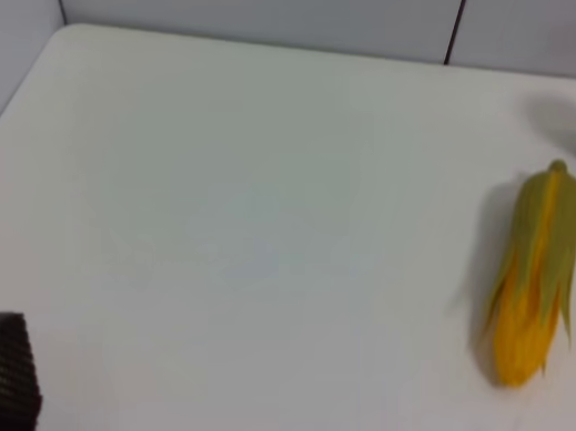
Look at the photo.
How much jaw opening does the corn require?
=> about 1.8 inches
Estimate how far from the lens the corn is.
=> about 16.2 inches
